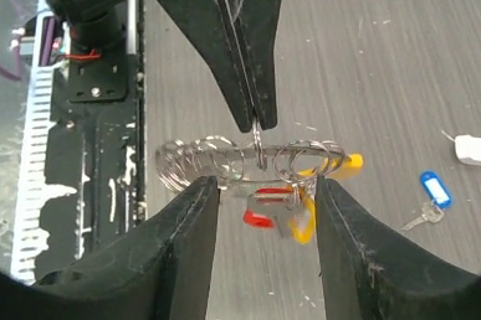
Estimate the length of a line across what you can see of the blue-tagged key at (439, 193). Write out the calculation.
Real span ≈ 5.0 cm
Edge pixels: (424, 171), (448, 207)
Span in pixels = √((448 - 424)² + (207 - 171)²) = 43 px
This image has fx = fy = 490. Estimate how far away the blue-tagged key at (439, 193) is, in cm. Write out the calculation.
Distance from the camera = focal length × real span / span in pixels = 490 × 5.0 / 43 = 57.0 cm
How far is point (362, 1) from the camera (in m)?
0.696
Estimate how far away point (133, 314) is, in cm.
6.1
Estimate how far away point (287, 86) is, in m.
0.624
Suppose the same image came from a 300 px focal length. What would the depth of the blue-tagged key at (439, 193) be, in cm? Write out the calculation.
Distance from the camera = focal length × real span / span in pixels = 300 × 5.0 / 43 = 34.9 cm
